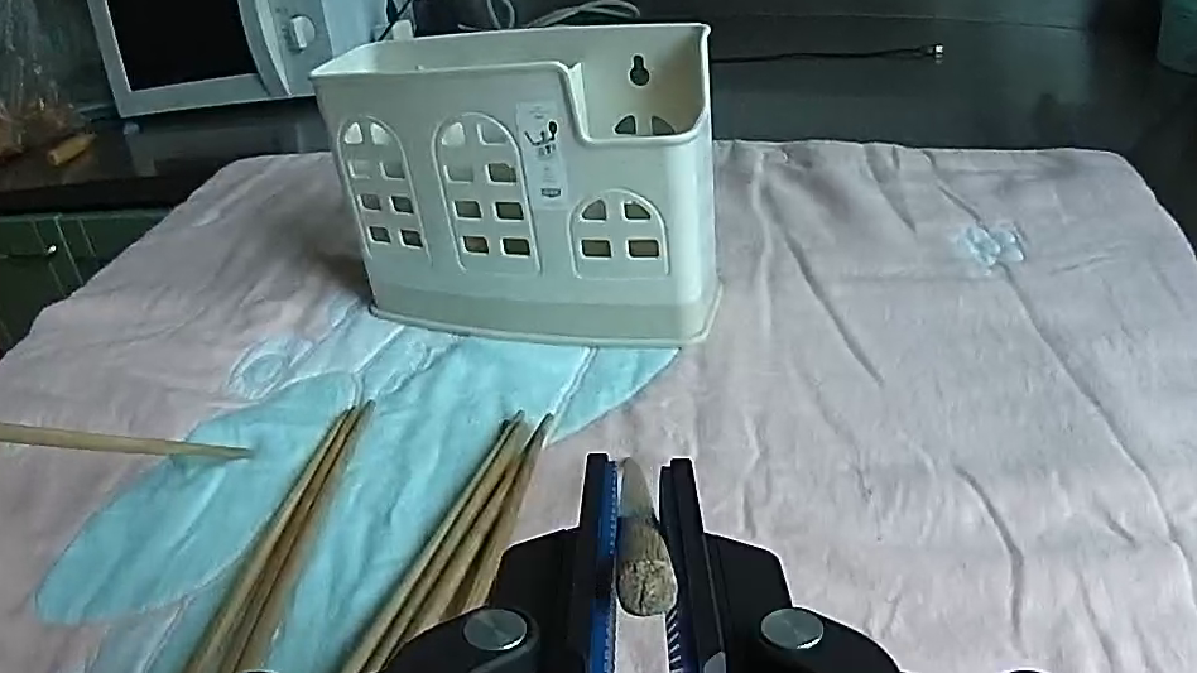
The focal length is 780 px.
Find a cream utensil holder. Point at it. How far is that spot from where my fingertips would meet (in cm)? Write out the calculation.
Where the fingertips would meet: pixel (634, 500), depth ≈ 12.9 cm
Cream utensil holder: pixel (524, 197), depth ≈ 35.2 cm
Forward = object depth - fingertip depth = 35.2 - 12.9 = 22.3 cm
Right of the fingertips ≈ -4.8 cm
Down from the fingertips ≈ -7.7 cm
Total distance = √(forward² + right² + down²) = √(22.3² + (-4.8)² + (-7.7)²) = 24.1 cm
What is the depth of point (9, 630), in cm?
23.6
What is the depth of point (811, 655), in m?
0.068
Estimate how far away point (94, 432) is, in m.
0.350
